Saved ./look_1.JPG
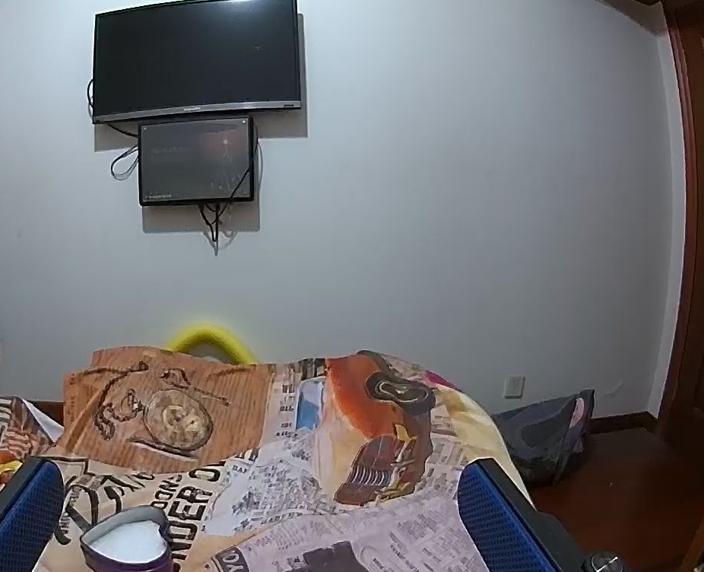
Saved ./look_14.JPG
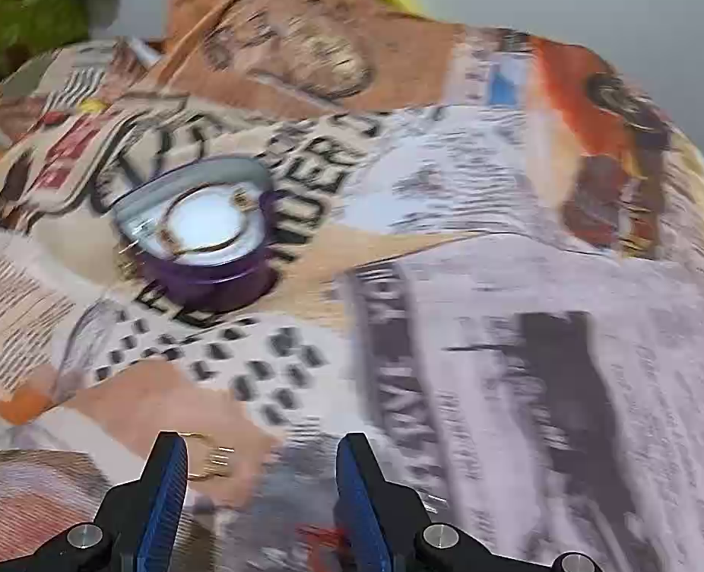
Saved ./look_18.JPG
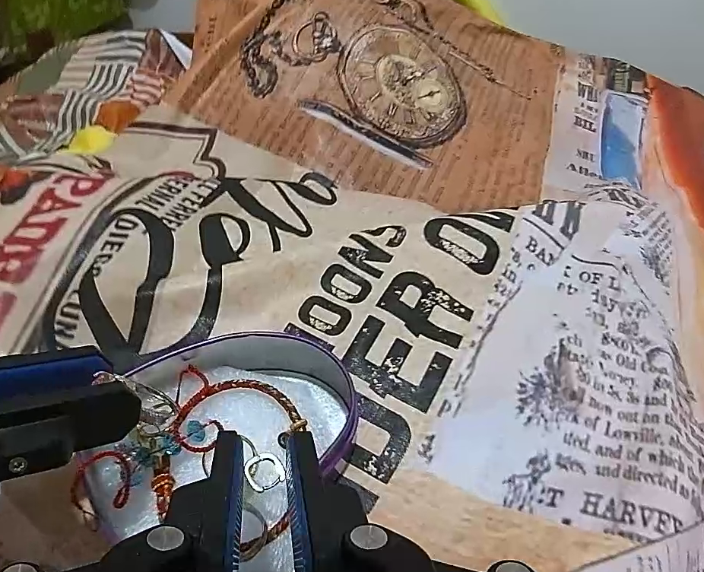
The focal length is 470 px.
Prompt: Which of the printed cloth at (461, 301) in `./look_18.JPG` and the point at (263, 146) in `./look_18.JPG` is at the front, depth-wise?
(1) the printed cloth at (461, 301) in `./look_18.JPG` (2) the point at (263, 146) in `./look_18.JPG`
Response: 1

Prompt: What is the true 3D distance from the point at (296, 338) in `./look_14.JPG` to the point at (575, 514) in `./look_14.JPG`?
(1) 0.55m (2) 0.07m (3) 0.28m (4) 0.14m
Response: 4

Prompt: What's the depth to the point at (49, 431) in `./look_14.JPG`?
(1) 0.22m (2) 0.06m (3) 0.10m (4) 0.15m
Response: 4

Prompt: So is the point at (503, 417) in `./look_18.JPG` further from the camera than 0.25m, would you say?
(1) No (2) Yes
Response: 1

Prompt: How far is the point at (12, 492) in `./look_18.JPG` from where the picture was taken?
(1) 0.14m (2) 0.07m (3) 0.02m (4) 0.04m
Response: 1

